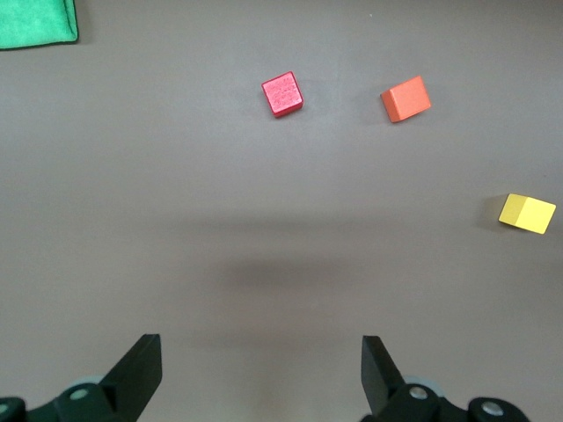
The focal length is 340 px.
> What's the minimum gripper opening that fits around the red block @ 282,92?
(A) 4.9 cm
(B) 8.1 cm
(A) 4.9 cm
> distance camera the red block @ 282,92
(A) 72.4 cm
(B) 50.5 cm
(B) 50.5 cm
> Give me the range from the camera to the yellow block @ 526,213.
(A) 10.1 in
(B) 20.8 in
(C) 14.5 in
(B) 20.8 in
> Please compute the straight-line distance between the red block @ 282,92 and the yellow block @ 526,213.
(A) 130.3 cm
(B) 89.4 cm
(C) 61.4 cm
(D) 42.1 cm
(D) 42.1 cm
